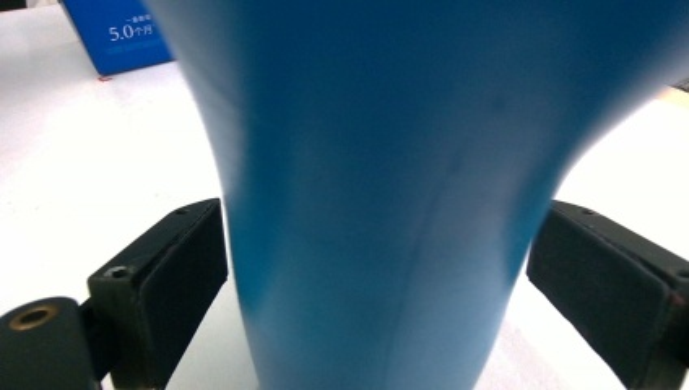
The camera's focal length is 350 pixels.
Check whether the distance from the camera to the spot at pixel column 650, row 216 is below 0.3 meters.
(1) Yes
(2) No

(1) Yes

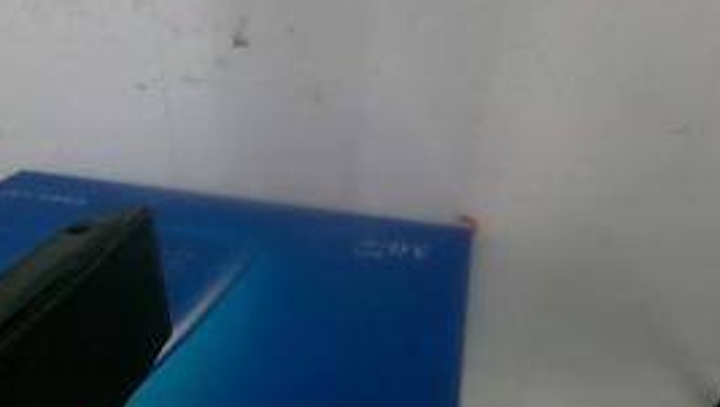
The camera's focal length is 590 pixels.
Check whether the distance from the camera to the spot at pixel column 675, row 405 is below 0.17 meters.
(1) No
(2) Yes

(1) No

